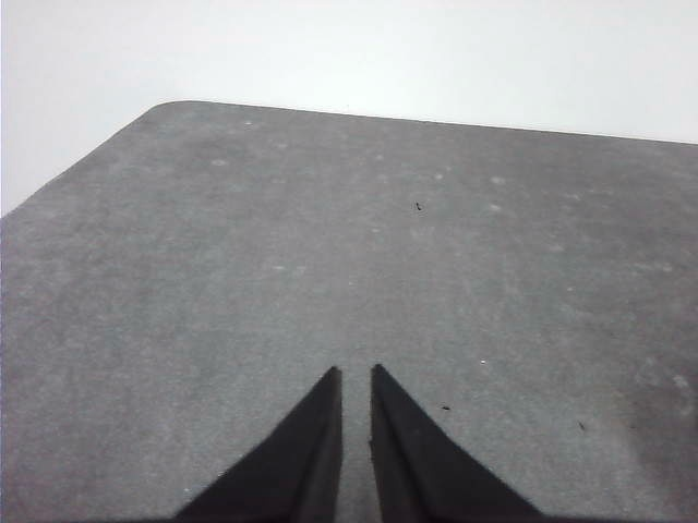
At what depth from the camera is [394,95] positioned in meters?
0.684

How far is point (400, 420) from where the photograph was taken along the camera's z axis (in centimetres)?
9.2

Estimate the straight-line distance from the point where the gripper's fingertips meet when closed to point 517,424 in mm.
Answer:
174

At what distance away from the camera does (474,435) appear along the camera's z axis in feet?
0.840

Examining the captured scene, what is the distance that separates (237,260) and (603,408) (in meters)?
0.261

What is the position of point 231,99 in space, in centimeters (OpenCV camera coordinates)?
(-17.5, -22.7, 69.4)

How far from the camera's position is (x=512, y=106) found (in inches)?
27.12

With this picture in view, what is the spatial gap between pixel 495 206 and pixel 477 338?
206mm

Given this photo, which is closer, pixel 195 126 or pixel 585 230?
pixel 585 230

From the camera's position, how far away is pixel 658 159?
0.642m

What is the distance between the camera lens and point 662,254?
1.423 ft

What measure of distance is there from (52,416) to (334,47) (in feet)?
1.825

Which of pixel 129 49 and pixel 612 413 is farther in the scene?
pixel 129 49

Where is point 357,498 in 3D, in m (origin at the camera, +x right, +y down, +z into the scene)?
(0.000, 0.106, 0.223)

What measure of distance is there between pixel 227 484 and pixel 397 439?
29mm

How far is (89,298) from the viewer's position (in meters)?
0.324

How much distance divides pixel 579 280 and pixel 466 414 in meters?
0.179

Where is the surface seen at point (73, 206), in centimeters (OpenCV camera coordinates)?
(-24.1, -4.7, 42.3)

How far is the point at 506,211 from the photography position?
1.575ft

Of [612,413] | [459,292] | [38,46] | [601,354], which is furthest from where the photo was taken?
[38,46]

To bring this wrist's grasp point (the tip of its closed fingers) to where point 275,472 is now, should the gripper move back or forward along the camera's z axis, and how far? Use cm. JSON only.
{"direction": "back", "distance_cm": 4.6}

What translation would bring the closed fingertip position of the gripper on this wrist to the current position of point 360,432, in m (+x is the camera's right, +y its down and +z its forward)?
(0.001, 0.057, 0.129)

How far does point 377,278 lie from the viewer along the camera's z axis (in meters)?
0.369

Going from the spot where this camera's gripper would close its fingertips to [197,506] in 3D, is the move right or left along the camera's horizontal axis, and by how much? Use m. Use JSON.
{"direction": "left", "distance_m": 0.023}

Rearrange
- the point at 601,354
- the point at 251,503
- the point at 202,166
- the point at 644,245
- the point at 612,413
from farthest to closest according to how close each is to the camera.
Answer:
the point at 202,166, the point at 644,245, the point at 601,354, the point at 612,413, the point at 251,503

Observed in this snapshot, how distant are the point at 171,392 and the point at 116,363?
0.135 ft

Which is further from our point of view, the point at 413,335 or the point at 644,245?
the point at 644,245
